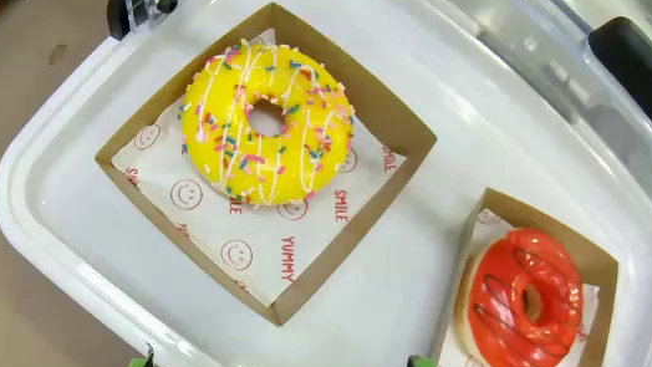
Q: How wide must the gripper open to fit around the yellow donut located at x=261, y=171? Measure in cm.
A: roughly 9.1 centimetres
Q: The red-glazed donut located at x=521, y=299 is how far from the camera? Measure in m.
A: roughly 0.231 metres
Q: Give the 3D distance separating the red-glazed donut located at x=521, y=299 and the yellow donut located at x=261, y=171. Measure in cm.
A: roughly 16.4 centimetres
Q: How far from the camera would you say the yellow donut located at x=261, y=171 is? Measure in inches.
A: roughly 8.8 inches
